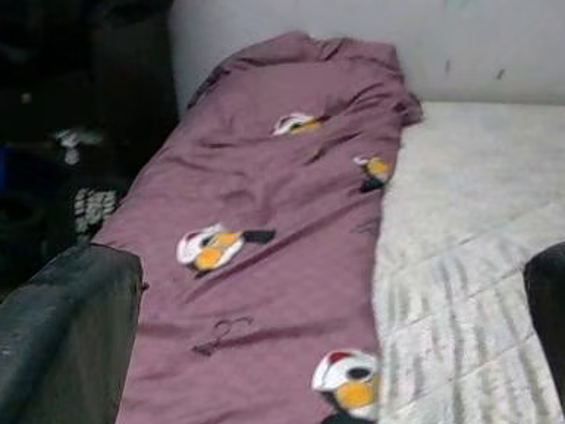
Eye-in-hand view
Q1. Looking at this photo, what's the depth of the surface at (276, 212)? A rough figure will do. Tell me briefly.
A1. Seen from the camera, the surface at (276, 212) lies at a depth of 87 cm.

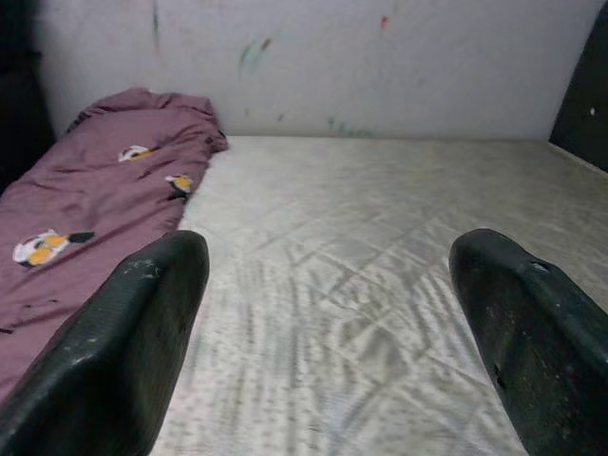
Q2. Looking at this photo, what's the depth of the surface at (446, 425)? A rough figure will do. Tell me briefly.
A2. Seen from the camera, the surface at (446, 425) lies at a depth of 47 cm.

